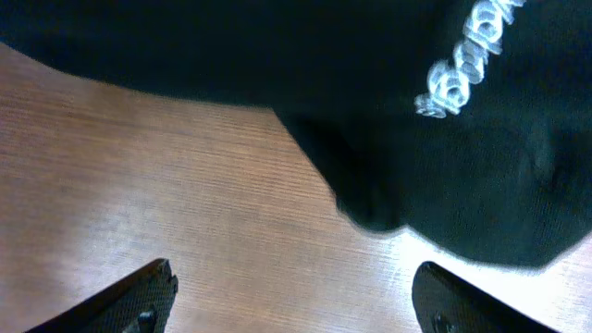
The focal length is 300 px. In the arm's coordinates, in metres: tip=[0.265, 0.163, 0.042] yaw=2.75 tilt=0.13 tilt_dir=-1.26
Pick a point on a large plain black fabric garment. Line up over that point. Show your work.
Large plain black fabric garment: pixel (475, 176)
Where the gripper would land: (303, 202)
Gap right in the picture ≈ 0.064 m
Gap up in the picture ≈ 0.025 m
Picture right, in the arm's axes = (cos(yaw), sin(yaw)) = (cos(2.75), sin(2.75)) = (-0.924, 0.382)
Picture up, in the arm's axes = (-sin(yaw), cos(yaw)) = (-0.382, -0.924)
Move = gap right · picture right + gap up · picture up = 0.064 · (-0.924, 0.382) + 0.025 · (-0.382, -0.924) = (-0.069, 0.001) m
New position = tip + move = (0.265, 0.163) + (-0.069, 0.001) = (0.196, 0.164) m
Distance to move = √((-0.069)² + 0.001²) = 0.069 m
Lined up to begin with (within 0.02 m)? 0.069 ≥ 0.02, so no
